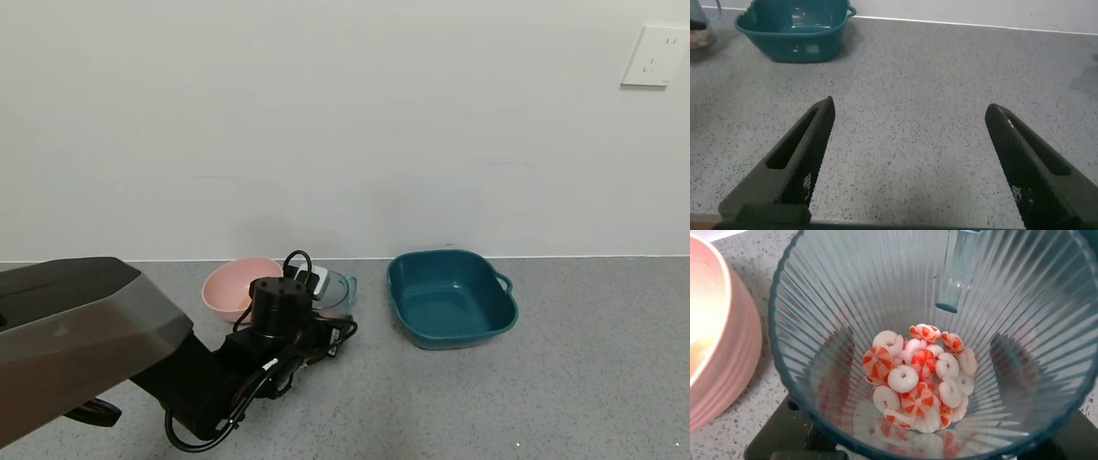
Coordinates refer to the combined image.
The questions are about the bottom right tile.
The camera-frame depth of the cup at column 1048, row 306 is 0.093 m.
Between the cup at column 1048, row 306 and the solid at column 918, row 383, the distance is 0.067 m.
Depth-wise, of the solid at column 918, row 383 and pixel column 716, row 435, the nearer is the solid at column 918, row 383.
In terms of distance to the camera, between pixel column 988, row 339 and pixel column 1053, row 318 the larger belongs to pixel column 988, row 339.
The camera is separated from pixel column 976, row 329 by 0.134 m.
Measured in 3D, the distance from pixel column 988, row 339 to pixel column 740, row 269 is 0.244 m.
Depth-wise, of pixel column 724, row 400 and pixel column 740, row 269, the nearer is pixel column 724, row 400.
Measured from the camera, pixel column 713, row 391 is 0.132 m away.
